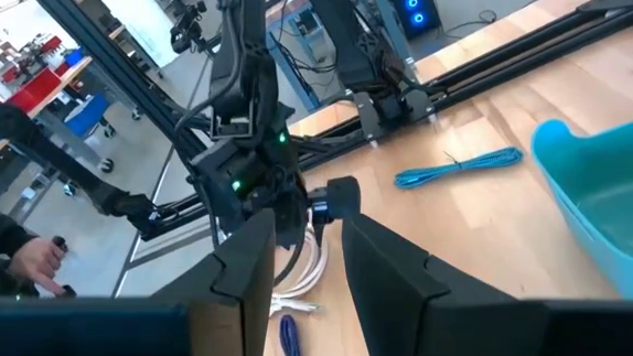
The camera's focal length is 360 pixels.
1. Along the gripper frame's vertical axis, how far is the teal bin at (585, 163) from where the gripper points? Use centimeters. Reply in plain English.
The up/down offset of the teal bin at (585, 163) from the tool axis, in gripper coordinates, is 7.4 cm down.
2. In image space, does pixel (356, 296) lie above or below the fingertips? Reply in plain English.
Pixel (356, 296) appears below the fingertips in the shot.
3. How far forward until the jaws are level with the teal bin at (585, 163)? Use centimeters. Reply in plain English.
To be level with the teal bin at (585, 163), the gripper must still advance 25.2 cm.
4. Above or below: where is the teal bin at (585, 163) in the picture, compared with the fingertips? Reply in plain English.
The teal bin at (585, 163) appears above the fingertips in the picture.
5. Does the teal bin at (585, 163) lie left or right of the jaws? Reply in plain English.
In this image, the teal bin at (585, 163) sits on the gripper's right.
